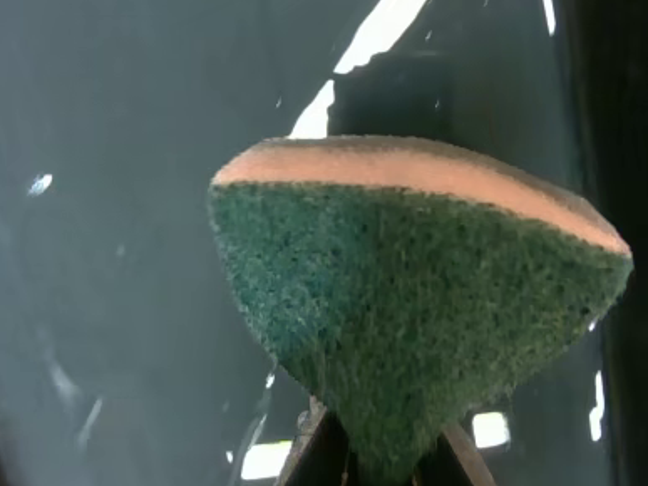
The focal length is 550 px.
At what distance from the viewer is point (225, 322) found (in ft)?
0.485

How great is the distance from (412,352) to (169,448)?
109 millimetres

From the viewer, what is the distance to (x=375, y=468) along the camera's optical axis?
3.00 inches

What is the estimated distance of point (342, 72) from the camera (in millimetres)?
129

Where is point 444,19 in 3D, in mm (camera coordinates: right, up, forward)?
(28, 52, 124)

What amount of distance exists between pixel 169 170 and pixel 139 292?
34mm

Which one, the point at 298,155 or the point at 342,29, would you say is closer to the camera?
the point at 298,155

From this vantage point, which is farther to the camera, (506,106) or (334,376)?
(506,106)

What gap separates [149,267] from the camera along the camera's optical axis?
146 mm

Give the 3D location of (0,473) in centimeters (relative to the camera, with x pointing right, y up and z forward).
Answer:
(-9.1, -6.5, 16.4)

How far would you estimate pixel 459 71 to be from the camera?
126 mm

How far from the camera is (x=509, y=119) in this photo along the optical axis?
12.7 cm

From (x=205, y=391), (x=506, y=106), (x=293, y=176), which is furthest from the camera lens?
(x=205, y=391)

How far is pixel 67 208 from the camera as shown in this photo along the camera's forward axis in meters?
0.144

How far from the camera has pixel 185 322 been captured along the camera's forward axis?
149 millimetres

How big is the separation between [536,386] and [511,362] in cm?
7.7

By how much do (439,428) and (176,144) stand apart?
0.095 metres

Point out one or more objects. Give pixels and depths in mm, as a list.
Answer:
- sponge (416, 299): 71 mm
